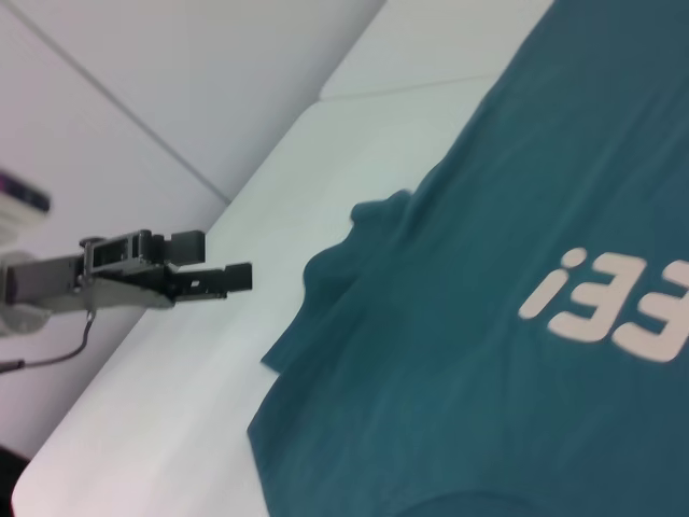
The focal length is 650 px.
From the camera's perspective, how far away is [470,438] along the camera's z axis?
1.161 feet

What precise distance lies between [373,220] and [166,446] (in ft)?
0.867

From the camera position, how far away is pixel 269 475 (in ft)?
1.471

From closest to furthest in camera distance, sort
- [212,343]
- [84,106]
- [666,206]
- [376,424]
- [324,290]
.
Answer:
[666,206], [376,424], [324,290], [212,343], [84,106]

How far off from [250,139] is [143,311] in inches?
10.52

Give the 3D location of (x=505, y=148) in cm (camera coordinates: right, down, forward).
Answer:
(11.7, -8.6, 49.6)

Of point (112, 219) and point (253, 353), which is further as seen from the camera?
point (112, 219)

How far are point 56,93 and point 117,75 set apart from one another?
0.073 m

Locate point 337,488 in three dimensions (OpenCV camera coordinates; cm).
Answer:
(-0.8, 13.8, 39.7)

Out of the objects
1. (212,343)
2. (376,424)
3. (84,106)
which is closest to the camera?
(376,424)

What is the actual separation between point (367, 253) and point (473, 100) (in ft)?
0.568

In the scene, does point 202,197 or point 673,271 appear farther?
point 202,197

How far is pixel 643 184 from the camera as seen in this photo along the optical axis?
382 mm

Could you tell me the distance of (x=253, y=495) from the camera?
1.472 feet

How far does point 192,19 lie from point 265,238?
12.51 inches

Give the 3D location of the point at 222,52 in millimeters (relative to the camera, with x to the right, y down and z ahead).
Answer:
(-165, -269, 844)

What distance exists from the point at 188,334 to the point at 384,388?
12.72 inches

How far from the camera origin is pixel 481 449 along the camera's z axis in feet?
1.133

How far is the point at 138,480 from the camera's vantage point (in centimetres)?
56.3

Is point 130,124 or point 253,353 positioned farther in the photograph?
point 130,124

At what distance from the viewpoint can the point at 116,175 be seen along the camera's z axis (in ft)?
2.663

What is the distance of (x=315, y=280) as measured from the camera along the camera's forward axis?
1.802 ft

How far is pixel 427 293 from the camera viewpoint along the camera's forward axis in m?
0.451
